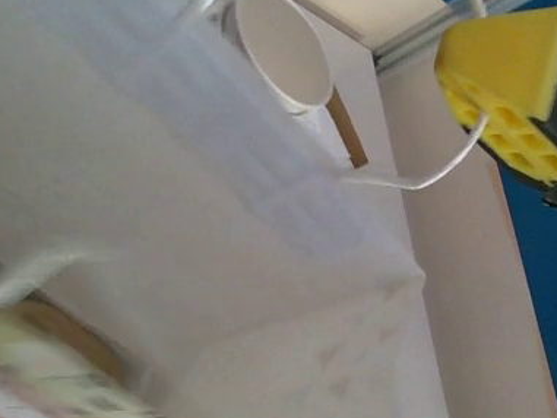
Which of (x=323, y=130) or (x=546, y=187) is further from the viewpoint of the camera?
(x=323, y=130)

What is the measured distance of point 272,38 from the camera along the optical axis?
39.1cm

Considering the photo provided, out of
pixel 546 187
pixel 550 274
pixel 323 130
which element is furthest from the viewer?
pixel 550 274

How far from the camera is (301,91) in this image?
1.279 feet

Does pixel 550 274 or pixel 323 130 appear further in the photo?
pixel 550 274

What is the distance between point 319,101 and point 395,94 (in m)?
0.616

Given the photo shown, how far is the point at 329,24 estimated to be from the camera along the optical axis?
2.959 feet

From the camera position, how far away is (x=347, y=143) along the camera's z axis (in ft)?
2.280

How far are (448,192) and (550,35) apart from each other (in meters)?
0.737

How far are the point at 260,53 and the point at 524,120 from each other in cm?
22.6

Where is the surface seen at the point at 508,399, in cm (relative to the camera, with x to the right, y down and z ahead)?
(32.3, 26.8, 76.1)

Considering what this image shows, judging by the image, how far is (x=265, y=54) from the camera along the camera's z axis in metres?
0.375

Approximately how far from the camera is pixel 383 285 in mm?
253

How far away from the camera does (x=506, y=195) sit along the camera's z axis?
81.6 cm

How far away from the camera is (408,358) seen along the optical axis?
2.345ft

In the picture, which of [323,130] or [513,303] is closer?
[323,130]

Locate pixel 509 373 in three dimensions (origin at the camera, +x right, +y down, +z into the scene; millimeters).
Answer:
(326, 231, 766)

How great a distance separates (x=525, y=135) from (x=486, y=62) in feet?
0.089

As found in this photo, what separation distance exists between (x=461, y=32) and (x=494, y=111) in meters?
0.027

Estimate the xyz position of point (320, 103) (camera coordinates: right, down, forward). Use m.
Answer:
(0.029, -0.071, 0.397)

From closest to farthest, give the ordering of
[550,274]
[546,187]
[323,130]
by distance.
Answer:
[546,187] → [323,130] → [550,274]

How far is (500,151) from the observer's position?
0.684 feet

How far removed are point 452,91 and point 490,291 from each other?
2.234 ft
